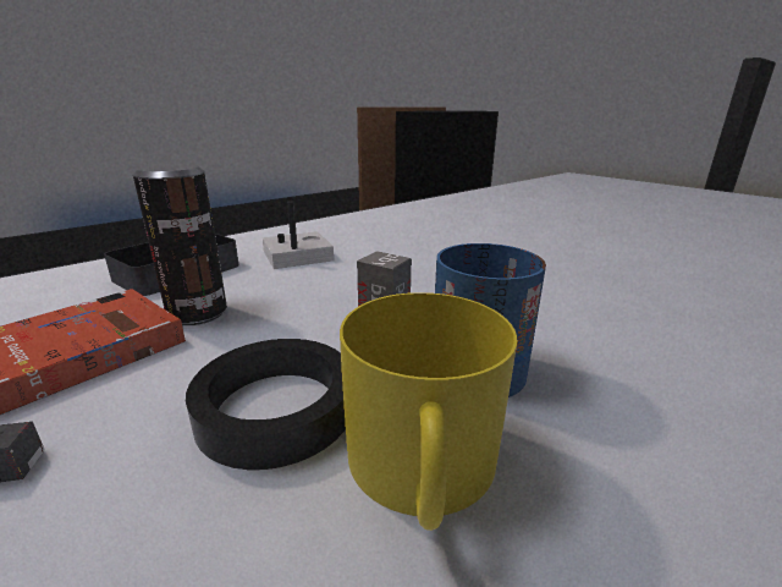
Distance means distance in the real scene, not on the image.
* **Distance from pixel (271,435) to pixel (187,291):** 19.5cm
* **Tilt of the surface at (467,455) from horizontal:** 89°
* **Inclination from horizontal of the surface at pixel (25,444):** 90°
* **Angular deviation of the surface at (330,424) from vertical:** 0°
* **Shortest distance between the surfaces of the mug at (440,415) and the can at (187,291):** 19.4cm
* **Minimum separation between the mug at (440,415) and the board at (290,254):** 28.8cm
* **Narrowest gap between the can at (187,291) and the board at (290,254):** 10.0cm
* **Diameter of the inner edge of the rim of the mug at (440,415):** 8.4cm
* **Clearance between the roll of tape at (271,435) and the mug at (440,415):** 0.6cm
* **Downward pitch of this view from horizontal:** 24°
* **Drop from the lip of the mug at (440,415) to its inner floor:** 7.6cm
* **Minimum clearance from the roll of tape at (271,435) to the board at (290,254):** 21.3cm
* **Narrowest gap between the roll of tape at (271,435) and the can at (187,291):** 9.6cm
